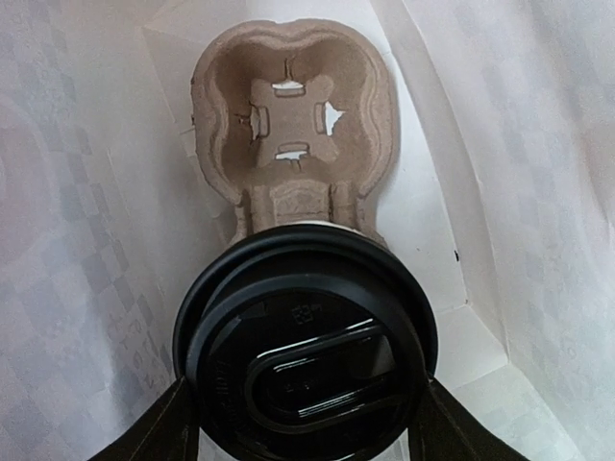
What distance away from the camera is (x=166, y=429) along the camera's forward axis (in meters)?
0.068

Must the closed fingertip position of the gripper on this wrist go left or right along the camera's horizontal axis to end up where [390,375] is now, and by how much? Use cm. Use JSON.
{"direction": "right", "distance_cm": 2.4}

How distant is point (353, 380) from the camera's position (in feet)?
0.281

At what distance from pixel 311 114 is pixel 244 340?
0.168 meters

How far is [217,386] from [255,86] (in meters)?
0.185

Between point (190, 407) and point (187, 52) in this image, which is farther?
point (187, 52)

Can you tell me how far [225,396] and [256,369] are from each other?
0.043ft

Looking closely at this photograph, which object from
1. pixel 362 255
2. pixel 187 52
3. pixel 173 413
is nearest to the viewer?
pixel 173 413

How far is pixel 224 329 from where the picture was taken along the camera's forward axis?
8.3cm

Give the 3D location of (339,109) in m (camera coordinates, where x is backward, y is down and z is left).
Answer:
(-0.211, -0.079, -0.027)

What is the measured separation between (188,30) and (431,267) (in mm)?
256

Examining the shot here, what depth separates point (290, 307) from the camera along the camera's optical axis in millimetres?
84

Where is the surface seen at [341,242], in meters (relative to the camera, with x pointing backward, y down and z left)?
(-0.093, 0.004, -0.012)

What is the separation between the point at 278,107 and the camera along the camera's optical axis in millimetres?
209

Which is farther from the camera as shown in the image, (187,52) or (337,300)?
(187,52)

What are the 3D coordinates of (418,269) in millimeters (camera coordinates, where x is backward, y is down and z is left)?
(-240, 31, -90)

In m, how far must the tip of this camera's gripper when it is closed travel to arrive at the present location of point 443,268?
0.187

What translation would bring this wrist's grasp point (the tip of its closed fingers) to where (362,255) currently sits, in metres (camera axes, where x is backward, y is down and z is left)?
(0.000, -0.044, -0.017)

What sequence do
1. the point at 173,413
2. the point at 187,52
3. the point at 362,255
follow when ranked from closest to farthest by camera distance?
the point at 173,413 → the point at 362,255 → the point at 187,52

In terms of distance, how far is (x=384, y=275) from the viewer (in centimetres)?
9.4

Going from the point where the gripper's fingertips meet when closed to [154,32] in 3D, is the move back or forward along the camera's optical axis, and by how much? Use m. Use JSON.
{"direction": "forward", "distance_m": 0.106}

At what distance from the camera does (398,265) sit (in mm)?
93

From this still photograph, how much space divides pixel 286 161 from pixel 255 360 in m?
0.148

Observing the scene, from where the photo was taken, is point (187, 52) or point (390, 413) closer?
point (390, 413)

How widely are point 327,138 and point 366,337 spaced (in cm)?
15.7

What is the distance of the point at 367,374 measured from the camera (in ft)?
0.278

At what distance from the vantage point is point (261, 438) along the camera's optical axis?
0.275ft
